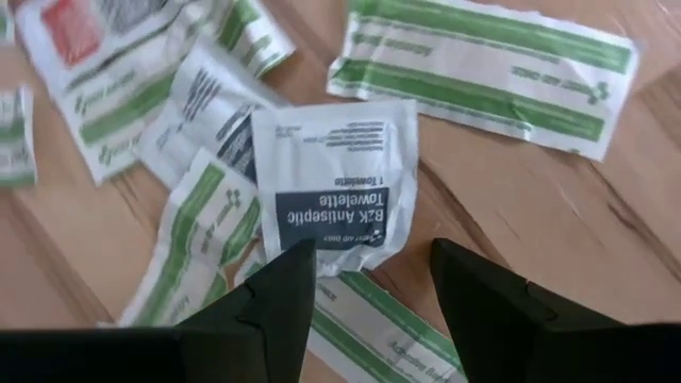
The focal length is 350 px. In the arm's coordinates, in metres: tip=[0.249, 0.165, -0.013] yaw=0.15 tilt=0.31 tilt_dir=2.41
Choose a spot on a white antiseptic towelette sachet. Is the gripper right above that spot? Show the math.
White antiseptic towelette sachet: at (335, 182)
Spot straight below the gripper: (380, 249)
Offset right in the picture: about -0.013 m
Offset up in the picture: about 0.021 m
Picture right, in the arm's axes = (cos(yaw), sin(yaw)) = (cos(0.15), sin(0.15)) = (0.989, 0.149)
Picture up, in the arm's axes = (-sin(yaw), cos(yaw)) = (-0.149, 0.989)
Move = offset right * picture right + offset up * picture up = -0.013 * (0.989, 0.149) + 0.021 * (-0.149, 0.989) = (-0.016, 0.019) m
New position = tip + move = (0.249, 0.165) + (-0.016, 0.019) = (0.233, 0.184) m
Distance to move = sqrt((-0.016)^2 + 0.019^2) = 0.025 m
Lined up (within 0.02 m)? 0.025 >= 0.02, so no
